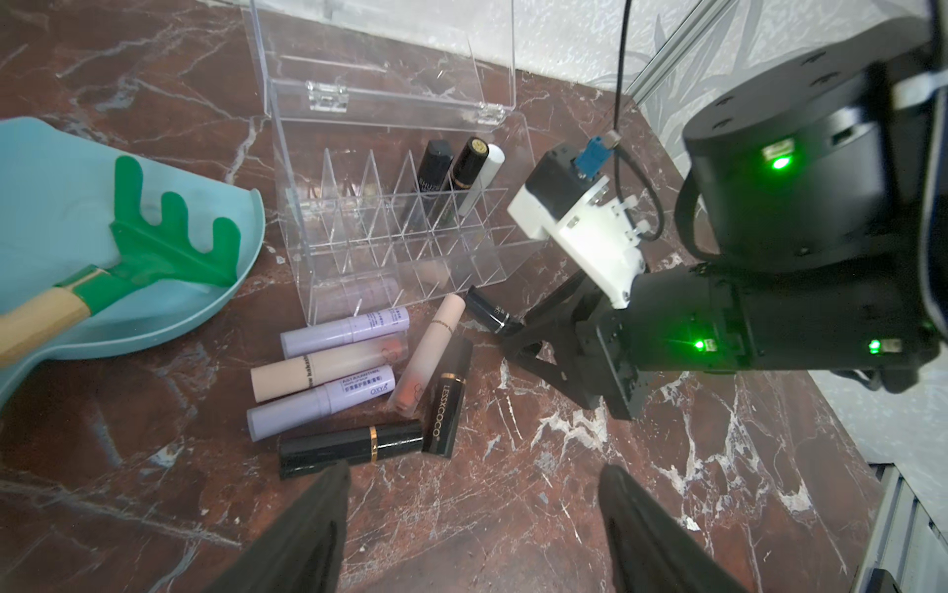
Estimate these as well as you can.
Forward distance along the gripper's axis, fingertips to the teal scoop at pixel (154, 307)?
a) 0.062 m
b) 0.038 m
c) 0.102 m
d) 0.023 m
c
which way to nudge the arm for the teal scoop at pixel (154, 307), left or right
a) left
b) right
a
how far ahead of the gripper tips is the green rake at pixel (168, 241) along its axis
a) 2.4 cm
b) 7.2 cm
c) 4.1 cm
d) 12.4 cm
d
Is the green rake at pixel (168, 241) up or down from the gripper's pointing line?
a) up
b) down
a
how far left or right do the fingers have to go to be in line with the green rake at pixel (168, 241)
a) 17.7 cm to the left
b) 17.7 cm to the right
a
